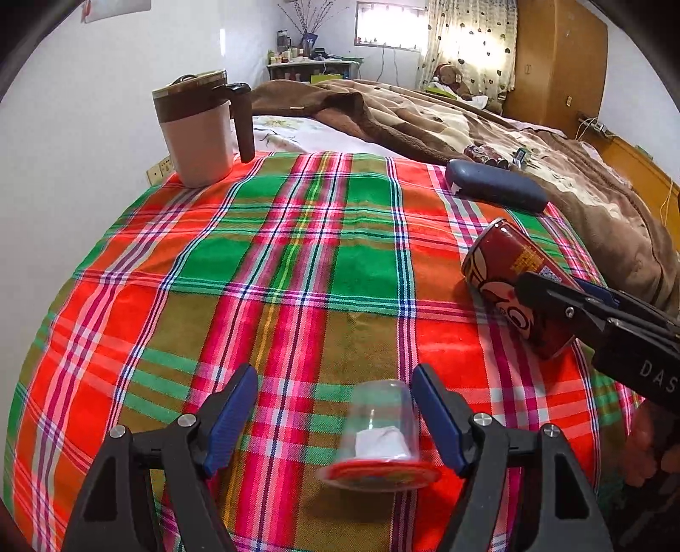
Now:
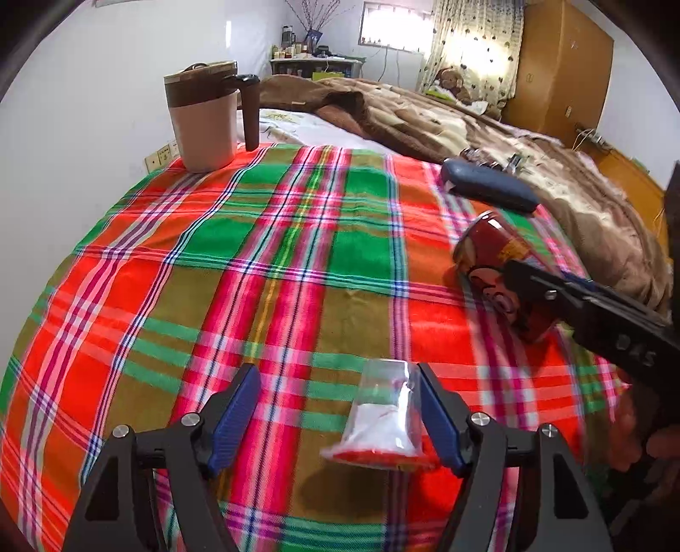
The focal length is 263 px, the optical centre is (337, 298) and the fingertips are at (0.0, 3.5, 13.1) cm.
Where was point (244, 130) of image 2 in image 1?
[238, 141]
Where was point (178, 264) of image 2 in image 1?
[174, 290]
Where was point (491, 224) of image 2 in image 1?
[503, 232]
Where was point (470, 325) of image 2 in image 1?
[482, 344]
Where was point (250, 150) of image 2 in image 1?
[246, 161]
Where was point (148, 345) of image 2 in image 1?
[148, 377]
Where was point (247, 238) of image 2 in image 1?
[244, 259]
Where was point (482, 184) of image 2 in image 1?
[489, 184]
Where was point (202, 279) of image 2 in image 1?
[198, 306]
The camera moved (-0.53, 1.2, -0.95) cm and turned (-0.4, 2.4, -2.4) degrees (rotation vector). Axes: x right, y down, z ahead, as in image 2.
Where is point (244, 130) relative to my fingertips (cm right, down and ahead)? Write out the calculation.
Same point in image 1: (238, 141)
Lens distortion: too large to triangulate
Estimated depth: about 22.6 cm
Right of the camera: about -10.0 cm
Down from the camera: about -18.0 cm
From the fingertips = (right, down, depth) - fingertips = (-10.0, -18.0, 22.6) - (0.0, 3.5, 13.1) = (-10.0, -21.5, 9.5) cm
If I closed now, would that point be between the fingertips? no
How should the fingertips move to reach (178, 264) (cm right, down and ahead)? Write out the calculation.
Same point in image 1: (174, 290)
Lens distortion: large, but it mostly cancels out here
Corrected for the turn = (174, 290) rotated by (0.4, -2.4, 2.4) degrees = (159, 281)
Parallax in x = 159 - 178 = -19 px
Pixels from centre = 159 - 337 = -178 px
Depth = (focal length * move right - pixels from centre * move ahead) / parallax = (263 * (-0.53) - (-178) * (-0.95)) / (-19) = (-139.39 - 169.1) / (-19) = -308.49 / (-19) = 16.2 cm
Right of the camera: about -11.4 cm
Down from the camera: about -2.4 cm
From the fingertips = (right, down, depth) - fingertips = (-11.4, -2.4, 16.2) - (0.0, 3.5, 13.1) = (-11.4, -5.9, 3.1) cm
If I closed now, would that point be between the fingertips? no
